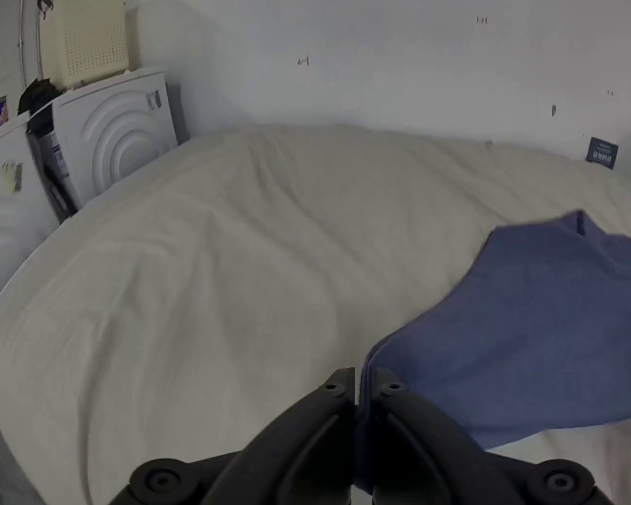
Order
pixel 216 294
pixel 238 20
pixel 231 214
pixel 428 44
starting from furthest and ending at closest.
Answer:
pixel 238 20 > pixel 428 44 > pixel 231 214 > pixel 216 294

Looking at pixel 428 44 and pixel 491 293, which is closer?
pixel 491 293

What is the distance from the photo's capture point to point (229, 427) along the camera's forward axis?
198 millimetres

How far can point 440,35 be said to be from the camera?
2.234 ft

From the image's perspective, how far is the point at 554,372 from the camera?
0.17 m

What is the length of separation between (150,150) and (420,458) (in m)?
1.23

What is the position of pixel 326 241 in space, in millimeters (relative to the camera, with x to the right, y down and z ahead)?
(14, -15, 375)

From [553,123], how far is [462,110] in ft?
1.27

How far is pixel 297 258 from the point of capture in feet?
1.15

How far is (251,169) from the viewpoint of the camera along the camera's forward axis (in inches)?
23.86

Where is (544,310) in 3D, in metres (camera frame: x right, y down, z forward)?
(0.247, 0.066, 0.224)

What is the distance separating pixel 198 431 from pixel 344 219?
0.33 metres

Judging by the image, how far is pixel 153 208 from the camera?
0.51m

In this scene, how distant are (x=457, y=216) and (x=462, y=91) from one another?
704mm

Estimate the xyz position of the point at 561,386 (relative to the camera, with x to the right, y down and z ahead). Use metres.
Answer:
(0.217, 0.126, 0.160)

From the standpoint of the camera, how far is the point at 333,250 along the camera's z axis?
0.36 metres

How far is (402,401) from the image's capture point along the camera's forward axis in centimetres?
7.9

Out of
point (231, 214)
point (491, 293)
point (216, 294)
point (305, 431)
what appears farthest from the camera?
point (231, 214)

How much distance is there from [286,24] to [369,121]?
50.9cm

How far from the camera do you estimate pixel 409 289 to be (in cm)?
29.3

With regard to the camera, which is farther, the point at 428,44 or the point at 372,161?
the point at 428,44

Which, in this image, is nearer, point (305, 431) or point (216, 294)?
point (305, 431)

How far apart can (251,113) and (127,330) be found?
1040 millimetres
